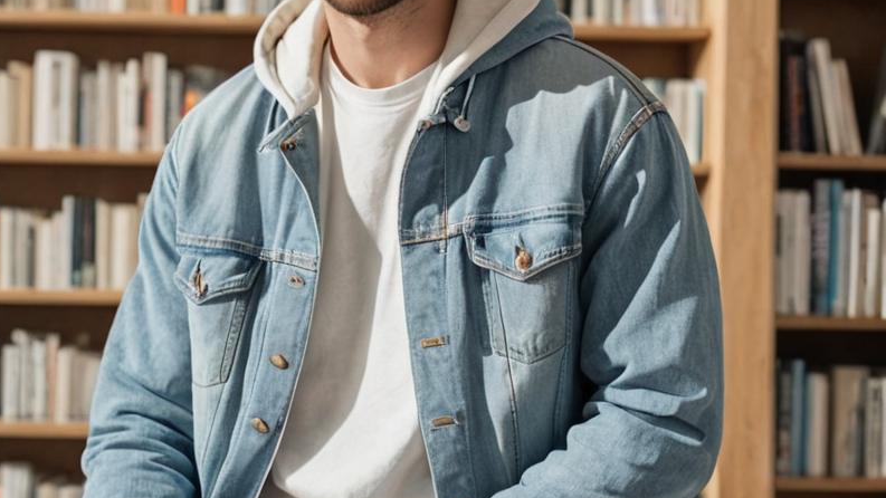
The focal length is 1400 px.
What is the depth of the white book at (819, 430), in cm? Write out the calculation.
Endpoints: (818, 372), (816, 477)
Actual size ≈ 23.8 cm
Size in the image = sqrt((818 - 816)^2 + (477 - 372)^2) = 105 px
Depth = focal length * actual size / size in the image = 1400 * 23.8 / 105 = 317.3 cm
